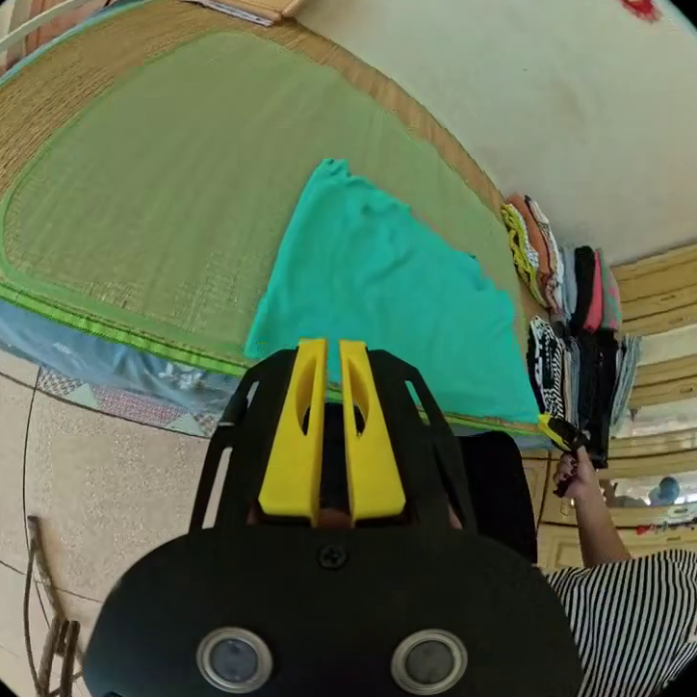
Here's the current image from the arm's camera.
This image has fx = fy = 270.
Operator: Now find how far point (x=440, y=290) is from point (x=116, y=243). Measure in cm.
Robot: approximately 62 centimetres
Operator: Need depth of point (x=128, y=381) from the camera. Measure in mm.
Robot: approximately 324 millimetres
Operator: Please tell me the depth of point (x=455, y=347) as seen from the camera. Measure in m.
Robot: approximately 0.60 metres
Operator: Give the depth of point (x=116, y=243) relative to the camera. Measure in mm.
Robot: approximately 247 millimetres
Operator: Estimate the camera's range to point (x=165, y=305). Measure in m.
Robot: approximately 0.28 metres
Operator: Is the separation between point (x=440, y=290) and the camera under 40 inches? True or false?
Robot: true
